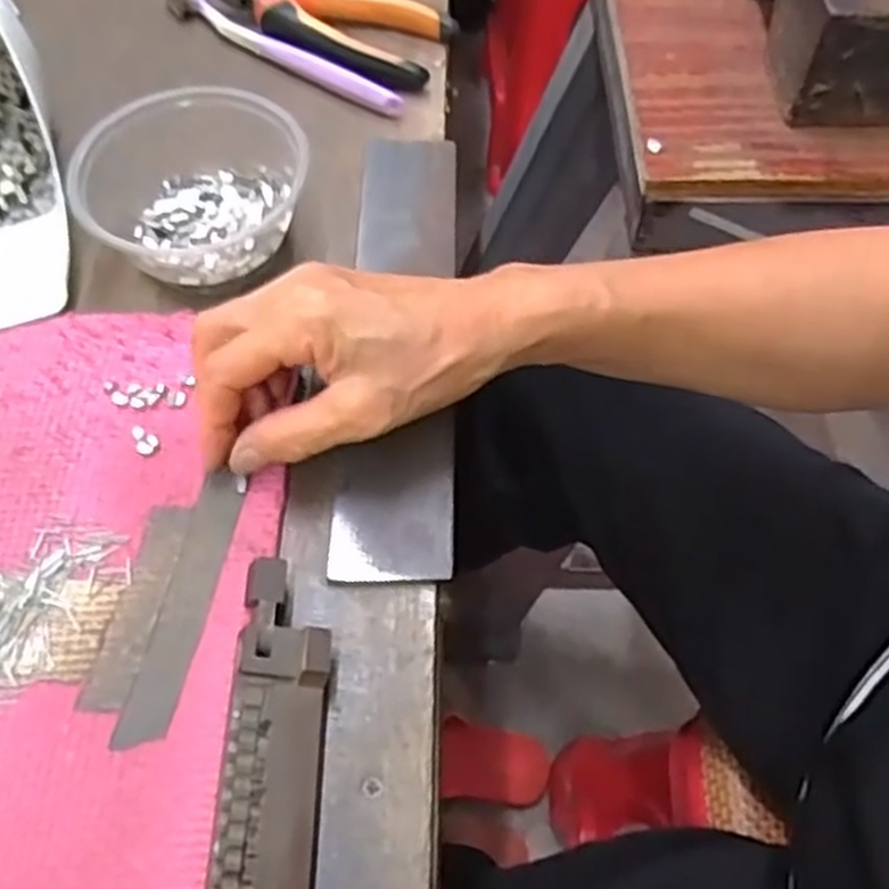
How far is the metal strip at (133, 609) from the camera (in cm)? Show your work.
Endpoints: (177, 506), (96, 711)
Physical size: about 8.3 cm
Size in pixels = sqrt((177 - 96)^2 + (711 - 506)^2) = 220 px
Focal length: about 860 px
Depth = focal length * physical size / size in pixels = 860 * 8.3 / 220 = 32.4 cm
